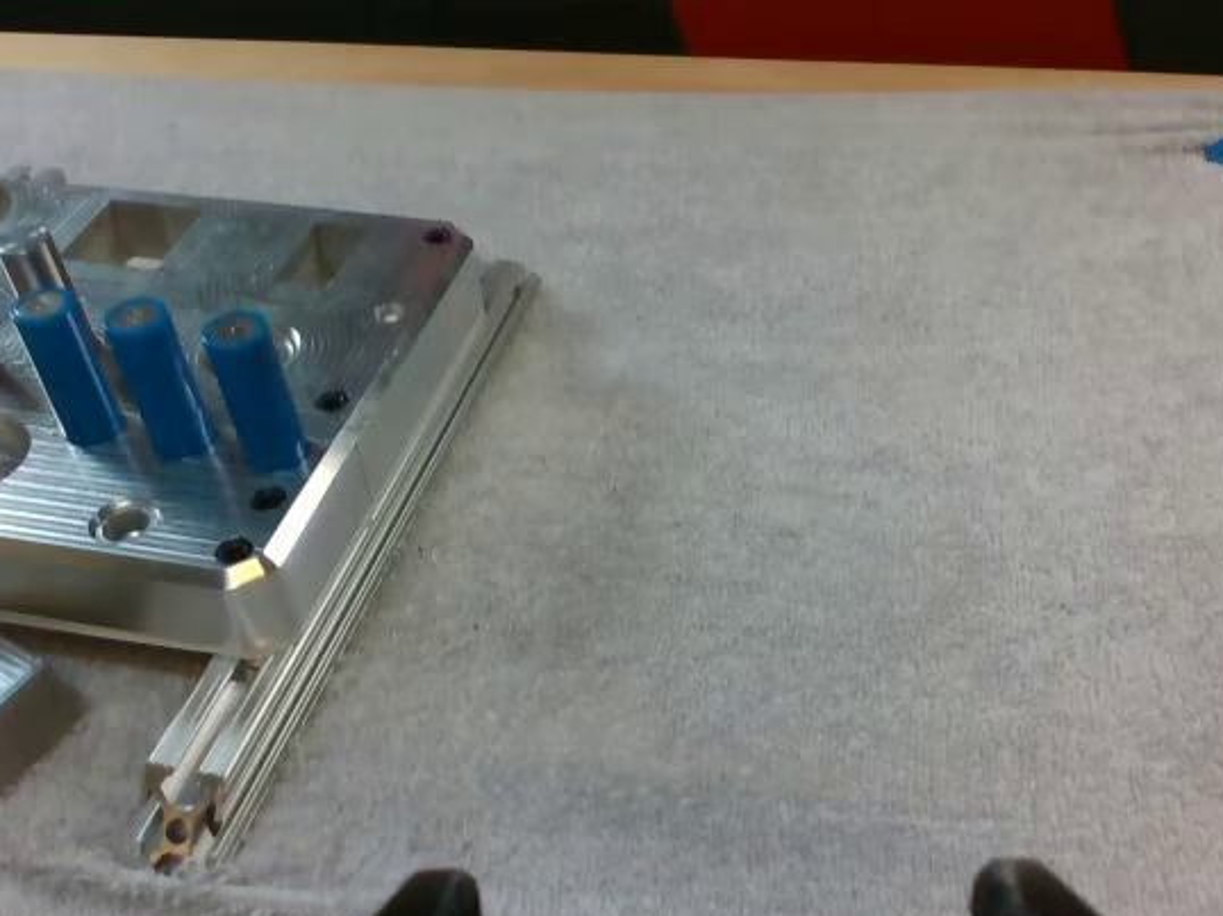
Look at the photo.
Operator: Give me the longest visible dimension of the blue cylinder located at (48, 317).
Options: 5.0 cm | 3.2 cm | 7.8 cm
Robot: 5.0 cm
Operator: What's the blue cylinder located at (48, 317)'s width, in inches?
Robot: 0.7 in.
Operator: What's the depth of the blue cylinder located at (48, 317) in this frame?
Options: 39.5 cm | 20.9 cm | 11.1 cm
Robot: 39.5 cm
